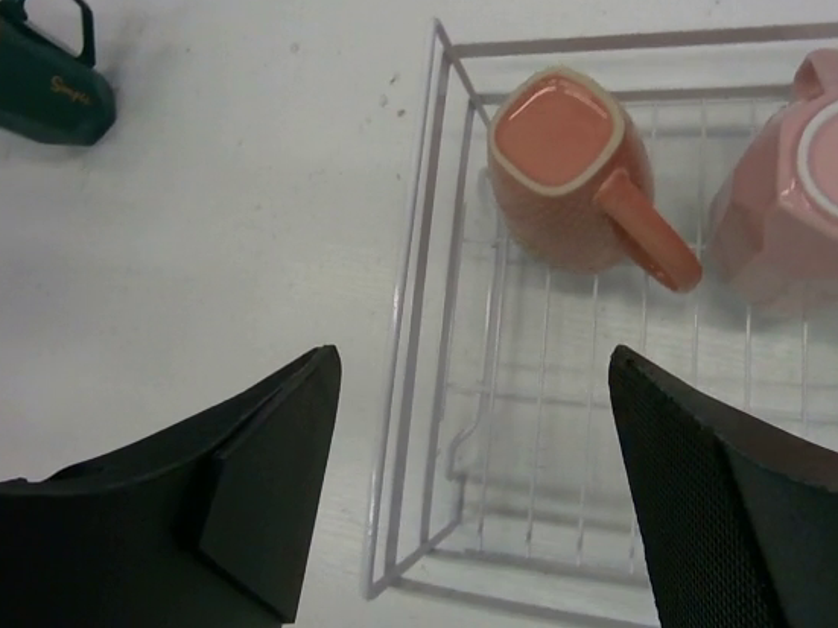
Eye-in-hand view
Question: How much left-right adjustment before the fingers are lined up with the pink mug seen at (834, 206) in millimeters?
Answer: 120 mm to the right

Question: distance left right from fingers to the salmon mug seen at (566, 152) in millimeters?
Answer: 36 mm to the right

Question: what's the forward distance to the salmon mug seen at (566, 152) from the fingertips along the gripper's pointing direction
(Unit: millimeters)
Answer: 104 mm

Question: How much more must the gripper move forward for its fingers to be level with the pink mug seen at (834, 206) in millimeters?
Answer: 62 mm

